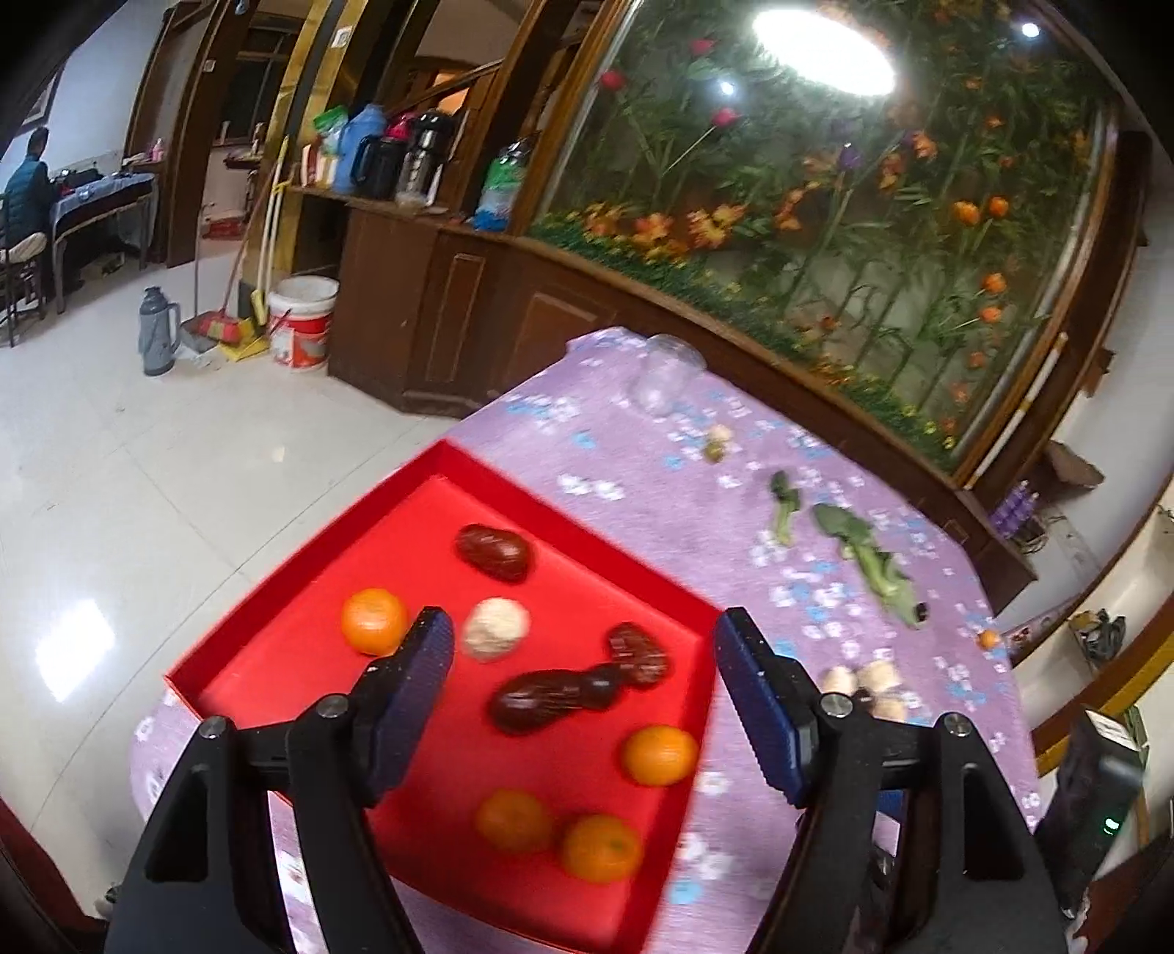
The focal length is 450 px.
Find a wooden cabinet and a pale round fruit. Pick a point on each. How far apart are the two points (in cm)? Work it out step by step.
Wooden cabinet: at (470, 287), depth ≈ 136.8 cm
Pale round fruit: at (497, 628), depth ≈ 21.6 cm
Difference in the image plane ≈ 83.3 cm
Depth difference = 136.8 − 21.6 = 115.2 cm
Distance = √(difference in the image plane² + depth difference²) = √(83.3² + 115.2²) = 142.2 cm
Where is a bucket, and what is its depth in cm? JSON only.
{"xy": [301, 320], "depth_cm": 139.9}
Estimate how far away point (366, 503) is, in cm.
23.7
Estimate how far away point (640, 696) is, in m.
0.254
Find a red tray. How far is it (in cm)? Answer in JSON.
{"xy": [588, 547], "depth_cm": 30.1}
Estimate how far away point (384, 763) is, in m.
0.065
